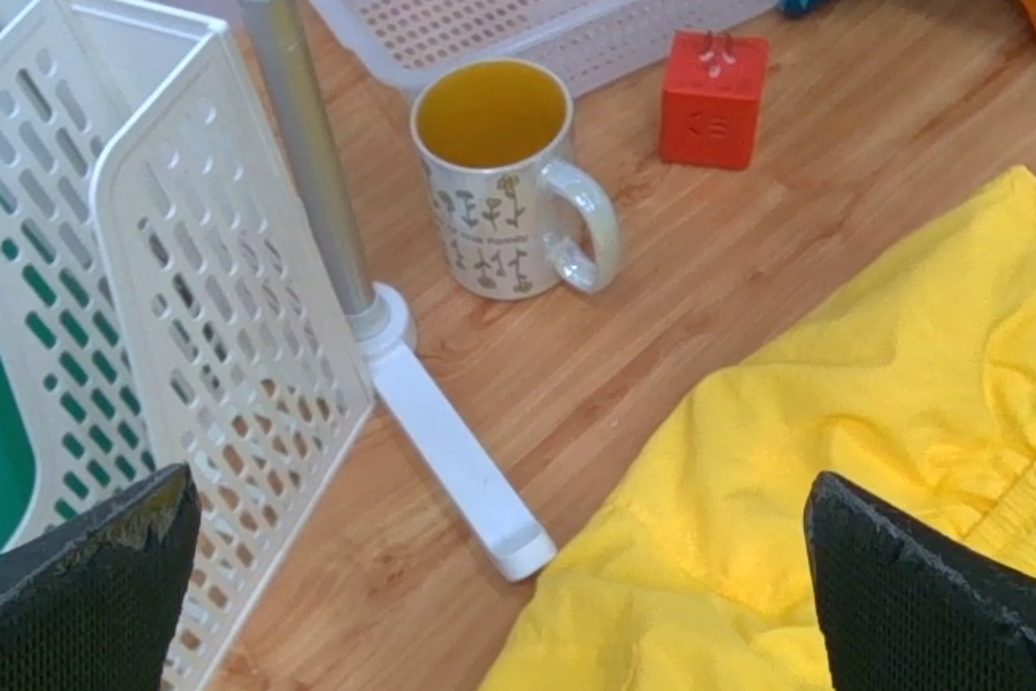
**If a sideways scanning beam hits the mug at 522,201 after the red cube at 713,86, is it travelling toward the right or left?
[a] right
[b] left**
b

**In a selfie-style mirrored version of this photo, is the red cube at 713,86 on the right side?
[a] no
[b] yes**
a

